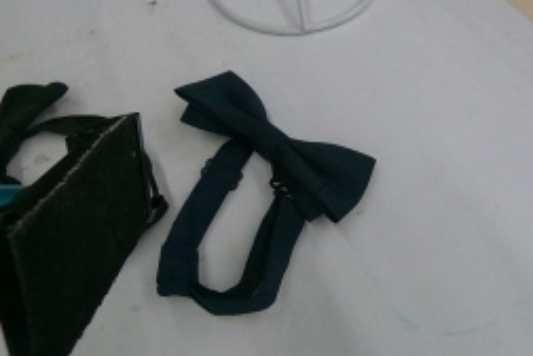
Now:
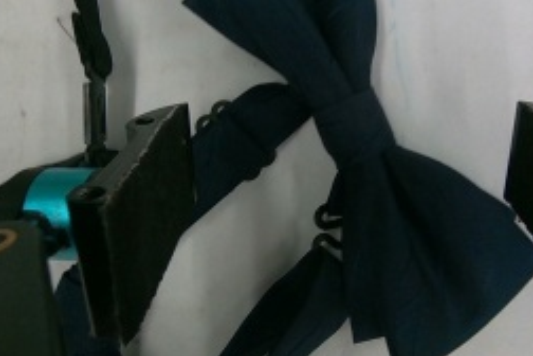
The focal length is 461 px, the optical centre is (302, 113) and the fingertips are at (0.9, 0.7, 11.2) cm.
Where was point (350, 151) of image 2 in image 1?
[273, 150]
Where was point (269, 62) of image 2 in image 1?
[224, 132]
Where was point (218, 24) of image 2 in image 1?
[198, 123]
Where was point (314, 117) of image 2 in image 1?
[254, 148]
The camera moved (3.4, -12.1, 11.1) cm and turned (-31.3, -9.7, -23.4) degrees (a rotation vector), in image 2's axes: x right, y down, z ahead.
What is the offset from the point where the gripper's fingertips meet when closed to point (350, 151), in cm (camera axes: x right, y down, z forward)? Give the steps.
Same point in image 1: (273, 150)
Lens distortion: small
With the camera's turn undone = (273, 150) rotated by (31.3, 9.7, 23.4) degrees = (395, -112)
Parallax in y = -112 - 151 = -263 px
Pixels from centre = -112 - 113 = -225 px
Depth = (focal length · move down - pixels from centre · move ahead) / parallax = (461 · (-12.1) - (-225) · 11.1) / (-263) = (-5578.1 - (-2497.5)) / (-263) = -3080.6 / (-263) = 11.7 cm
Right of the camera = (x - centre x) · depth / focal length = (350 - 302) · 11.7 / 461 = 1.2 cm
Down from the camera = (y - centre y) · depth / focal length = (151 - 113) · 11.7 / 461 = 1.0 cm
From the fingertips = (right, down, depth) - fingertips = (1.2, 1.0, 11.7) - (0.9, 0.7, 11.2) = (0.3, 0.3, 0.5) cm
Is that point where the fingertips would close? yes
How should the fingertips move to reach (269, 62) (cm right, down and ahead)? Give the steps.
Same point in image 1: (224, 132)
Lens distortion: small
With the camera's turn undone = (224, 132) rotated by (31.3, 9.7, 23.4) degrees = (353, -155)
Parallax in y = -155 - 62 = -217 px
Pixels from centre = -155 - 113 = -268 px
Depth = (focal length · move down - pixels from centre · move ahead) / parallax = (461 · (-12.1) - (-268) · 11.1) / (-217) = (-5578.1 - (-2974.8)) / (-217) = -2603.3 / (-217) = 12.0 cm
Right of the camera = (x - centre x) · depth / focal length = (269 - 302) · 12.0 / 461 = -0.9 cm
Down from the camera = (y - centre y) · depth / focal length = (62 - 113) · 12.0 / 461 = -1.3 cm
From the fingertips = (right, down, depth) - fingertips = (-0.9, -1.3, 12.0) - (0.9, 0.7, 11.2) = (-1.8, -2.0, 0.8) cm
Is that point where the fingertips would close? maybe
